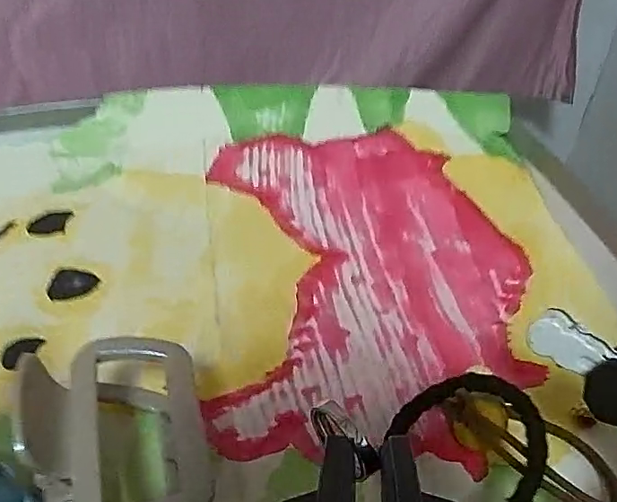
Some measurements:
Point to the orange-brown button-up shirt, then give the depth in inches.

not in the image

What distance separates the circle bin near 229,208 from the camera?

no circle bin in this image

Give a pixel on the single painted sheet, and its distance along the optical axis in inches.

375,245, 10.1 inches

